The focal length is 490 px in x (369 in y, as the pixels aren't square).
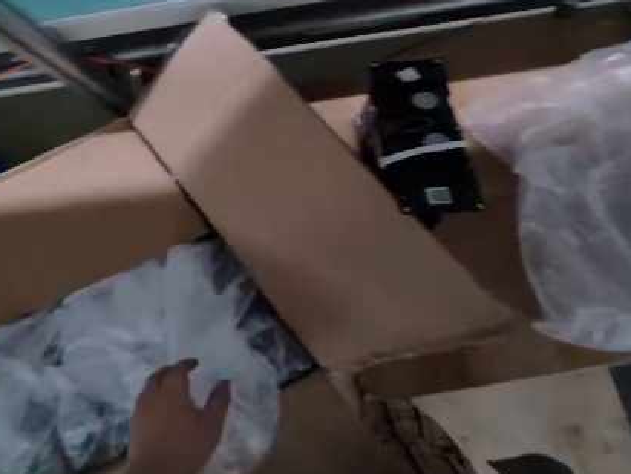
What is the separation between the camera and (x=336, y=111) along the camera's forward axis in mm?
655

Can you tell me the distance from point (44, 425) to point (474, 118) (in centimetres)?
72.1

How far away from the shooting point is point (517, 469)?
570mm

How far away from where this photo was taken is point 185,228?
2.041ft

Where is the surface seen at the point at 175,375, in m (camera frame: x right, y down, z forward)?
(-0.128, 0.159, 0.464)

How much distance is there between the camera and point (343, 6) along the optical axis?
1.791 ft

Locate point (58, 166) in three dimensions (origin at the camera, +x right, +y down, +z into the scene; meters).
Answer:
(-0.343, -0.120, 0.599)

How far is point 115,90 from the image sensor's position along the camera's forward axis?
0.684 m

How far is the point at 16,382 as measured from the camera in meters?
0.620

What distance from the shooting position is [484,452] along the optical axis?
1098 millimetres

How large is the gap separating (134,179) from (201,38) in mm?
247

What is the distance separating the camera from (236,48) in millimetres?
461

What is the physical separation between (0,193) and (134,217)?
7.19 inches

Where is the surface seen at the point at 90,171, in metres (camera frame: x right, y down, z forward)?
(-0.291, -0.110, 0.589)

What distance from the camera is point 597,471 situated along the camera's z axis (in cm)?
112.8

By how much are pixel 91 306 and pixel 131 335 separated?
7.2 centimetres
